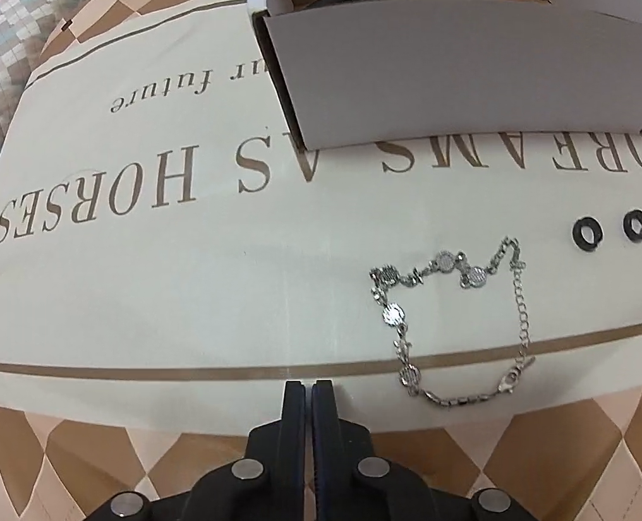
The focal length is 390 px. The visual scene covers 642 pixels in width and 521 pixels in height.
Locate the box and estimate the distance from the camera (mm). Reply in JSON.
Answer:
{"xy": [479, 68], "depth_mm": 116}

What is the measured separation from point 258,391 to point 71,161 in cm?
16.7

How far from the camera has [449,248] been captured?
0.14 metres

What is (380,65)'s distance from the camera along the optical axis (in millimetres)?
115

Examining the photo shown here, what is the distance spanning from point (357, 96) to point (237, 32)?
11.9cm

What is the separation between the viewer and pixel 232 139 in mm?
167

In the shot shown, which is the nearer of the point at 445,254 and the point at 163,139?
the point at 445,254

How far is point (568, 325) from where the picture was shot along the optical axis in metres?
0.12

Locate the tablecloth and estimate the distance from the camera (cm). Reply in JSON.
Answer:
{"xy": [186, 264], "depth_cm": 14.9}

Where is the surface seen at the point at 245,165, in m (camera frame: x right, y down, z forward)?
(-0.032, -0.041, 0.161)

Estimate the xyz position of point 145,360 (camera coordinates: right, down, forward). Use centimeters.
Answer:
(-6.9, 3.8, 13.7)

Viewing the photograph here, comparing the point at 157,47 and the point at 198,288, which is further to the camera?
the point at 157,47

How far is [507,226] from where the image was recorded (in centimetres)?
13.7

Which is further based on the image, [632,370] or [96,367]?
[96,367]

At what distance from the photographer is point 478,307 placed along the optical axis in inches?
5.05

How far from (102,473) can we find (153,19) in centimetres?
28.1

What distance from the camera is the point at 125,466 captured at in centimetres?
12.3

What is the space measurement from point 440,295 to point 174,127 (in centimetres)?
14.5

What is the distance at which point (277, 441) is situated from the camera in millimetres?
89
